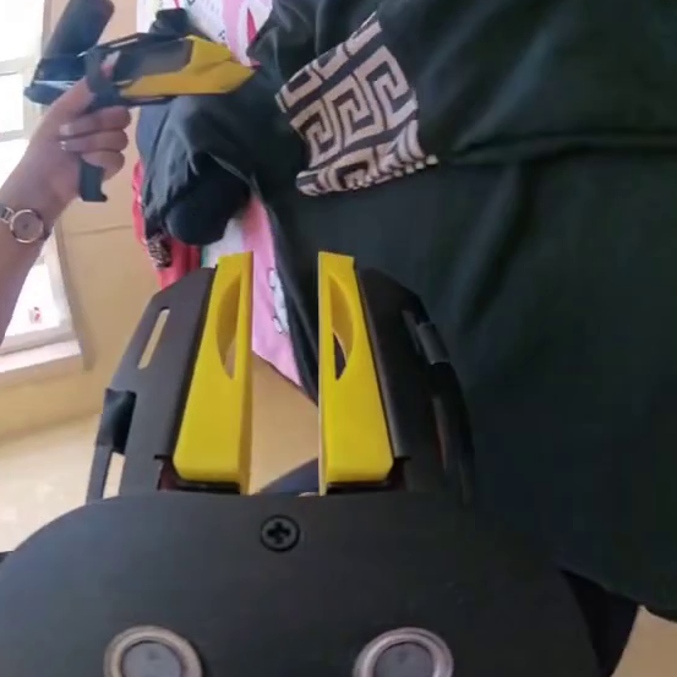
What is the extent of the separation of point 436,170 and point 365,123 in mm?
61

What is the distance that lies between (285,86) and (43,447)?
1583mm

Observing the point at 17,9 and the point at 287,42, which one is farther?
the point at 17,9

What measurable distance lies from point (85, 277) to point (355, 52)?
1422 millimetres

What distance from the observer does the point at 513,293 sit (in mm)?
181

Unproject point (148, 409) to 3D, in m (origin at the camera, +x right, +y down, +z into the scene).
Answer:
(-0.040, 0.017, 0.067)

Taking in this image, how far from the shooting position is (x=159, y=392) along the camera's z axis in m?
0.07

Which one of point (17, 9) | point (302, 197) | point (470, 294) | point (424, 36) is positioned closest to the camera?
point (424, 36)

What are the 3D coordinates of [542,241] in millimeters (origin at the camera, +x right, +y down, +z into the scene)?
(109, -44, 160)

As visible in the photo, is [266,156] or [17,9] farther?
[17,9]

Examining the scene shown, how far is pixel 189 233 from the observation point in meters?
0.38

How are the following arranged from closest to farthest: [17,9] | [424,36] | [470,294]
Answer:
[424,36], [470,294], [17,9]

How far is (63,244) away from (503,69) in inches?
58.87

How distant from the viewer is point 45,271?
3.499 ft

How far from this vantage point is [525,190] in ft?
0.51

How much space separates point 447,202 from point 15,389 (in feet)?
5.39

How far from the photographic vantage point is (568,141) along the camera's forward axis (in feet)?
0.41

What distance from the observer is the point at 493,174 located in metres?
0.16

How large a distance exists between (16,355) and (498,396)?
1670 millimetres

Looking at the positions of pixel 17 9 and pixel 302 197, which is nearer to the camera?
pixel 302 197

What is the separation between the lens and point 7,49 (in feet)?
2.10

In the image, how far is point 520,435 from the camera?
0.643 feet

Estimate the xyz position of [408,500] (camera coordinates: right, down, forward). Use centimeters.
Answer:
(1.3, 2.8, 5.7)
